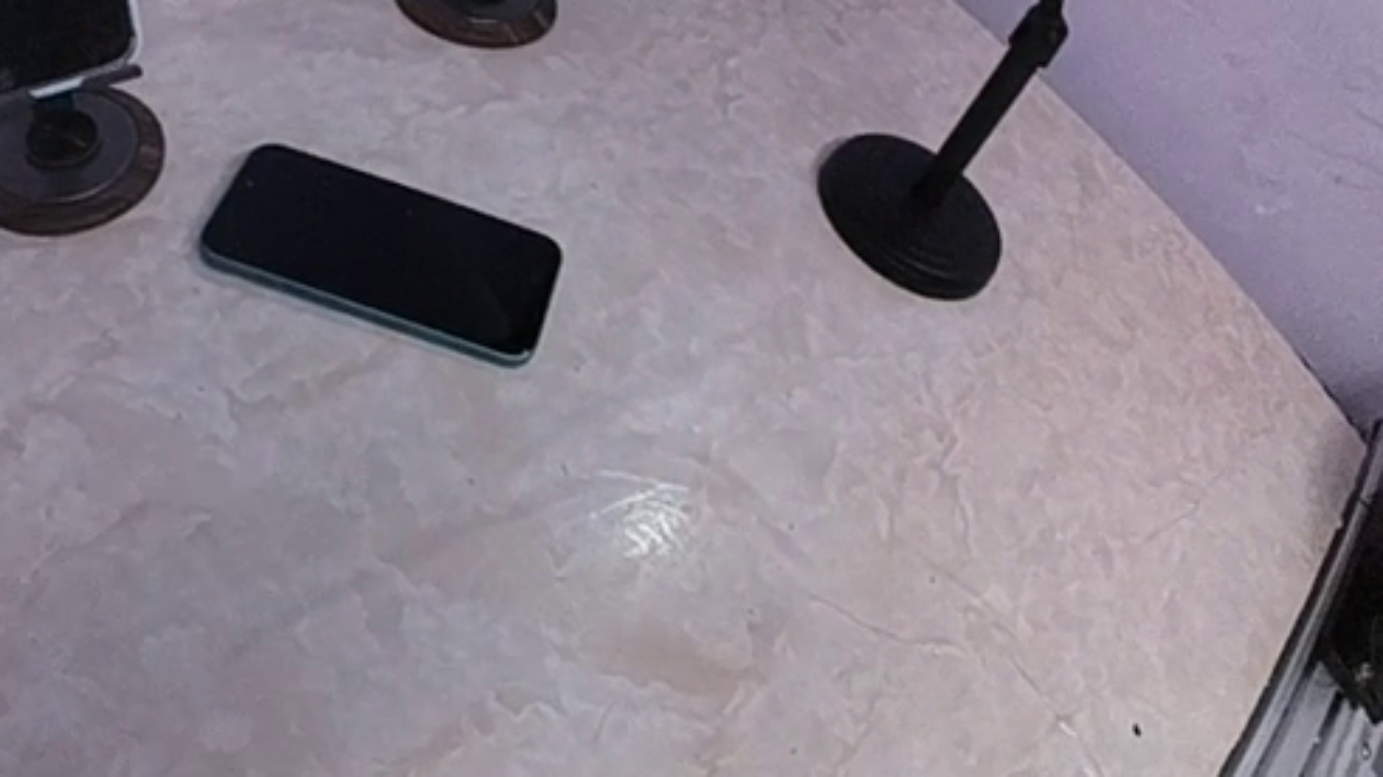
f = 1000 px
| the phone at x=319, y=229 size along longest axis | 14.5 cm |
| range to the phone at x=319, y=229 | 40.6 cm |
